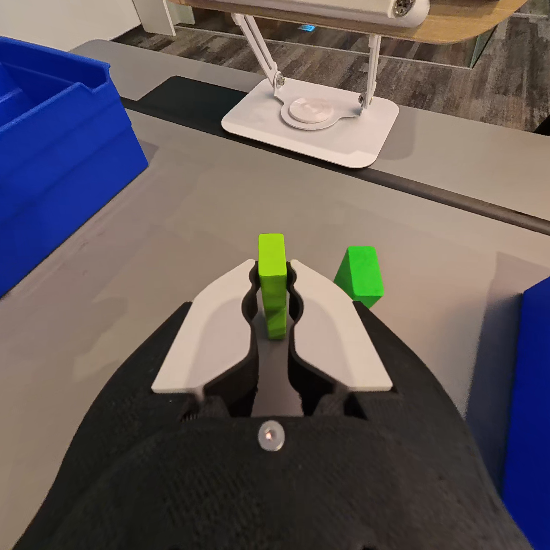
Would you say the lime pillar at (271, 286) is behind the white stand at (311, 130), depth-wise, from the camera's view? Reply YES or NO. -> NO
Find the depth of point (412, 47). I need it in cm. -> I'd estimate 203.5 cm.
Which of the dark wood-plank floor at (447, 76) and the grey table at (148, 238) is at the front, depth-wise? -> The grey table, it seems.
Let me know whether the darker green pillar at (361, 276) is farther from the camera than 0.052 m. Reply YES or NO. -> YES
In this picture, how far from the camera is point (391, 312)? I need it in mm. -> About 201 mm from the camera.
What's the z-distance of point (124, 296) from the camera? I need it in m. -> Approximately 0.216 m.
